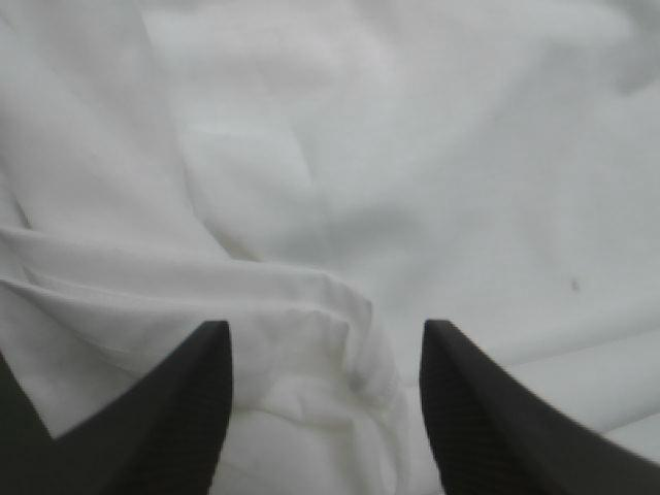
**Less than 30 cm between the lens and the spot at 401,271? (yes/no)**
yes

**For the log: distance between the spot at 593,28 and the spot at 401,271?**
11.5 cm

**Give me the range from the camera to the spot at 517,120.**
18.6 cm.

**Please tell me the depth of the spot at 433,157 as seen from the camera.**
Roughly 18.5 cm from the viewpoint.

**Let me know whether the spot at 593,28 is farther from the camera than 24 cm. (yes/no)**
no

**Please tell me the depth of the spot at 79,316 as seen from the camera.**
Looks like 16.9 cm.

